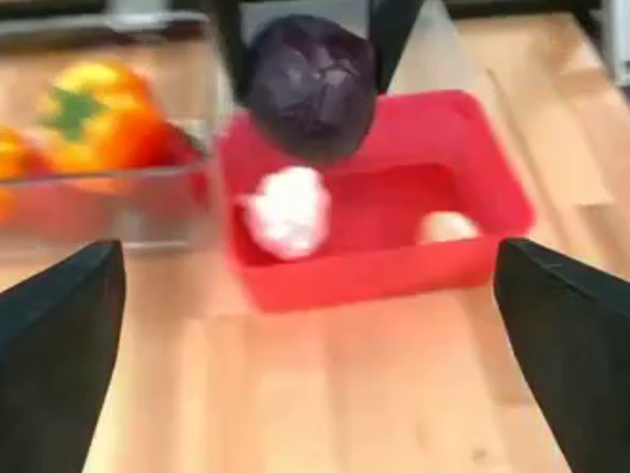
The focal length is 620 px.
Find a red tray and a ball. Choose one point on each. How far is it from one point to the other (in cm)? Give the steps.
Red tray: at (372, 219), depth: about 44.4 cm
Ball: at (308, 88), depth: about 24.5 cm
Offset across the image: about 9.5 cm
Depth offset = 44.4 - 24.5 = 19.9 cm
Straight-line distance = sqrt(offset across the image^2 + depth offset^2) = sqrt(9.5^2 + 19.9^2) = 22.1 cm
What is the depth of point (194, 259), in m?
0.431
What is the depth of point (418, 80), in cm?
50.2
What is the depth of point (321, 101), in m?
0.245
